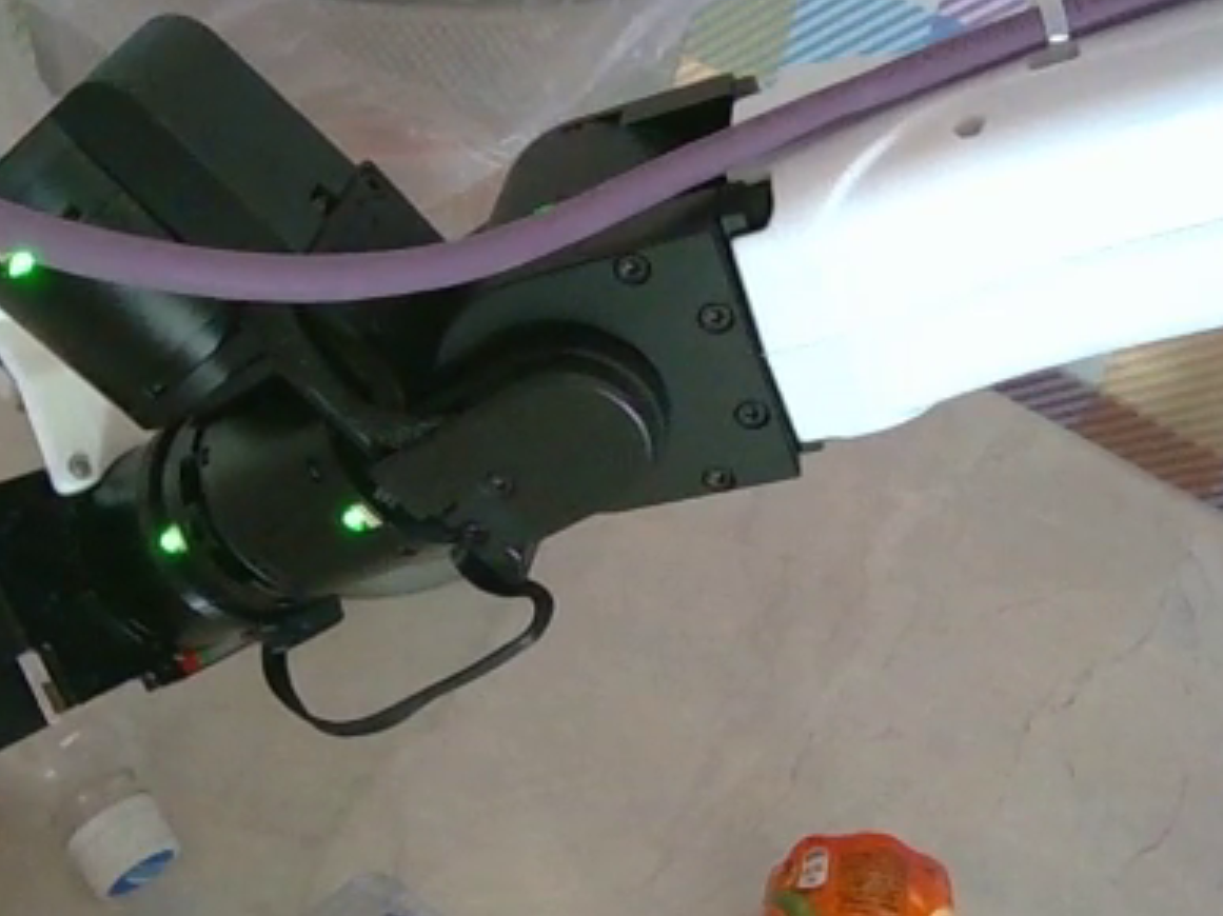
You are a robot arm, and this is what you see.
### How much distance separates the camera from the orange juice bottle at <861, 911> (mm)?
390

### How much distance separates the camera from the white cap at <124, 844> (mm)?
404

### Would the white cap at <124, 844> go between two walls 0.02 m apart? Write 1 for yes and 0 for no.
0

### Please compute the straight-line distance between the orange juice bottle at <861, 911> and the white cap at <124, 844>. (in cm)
23.9

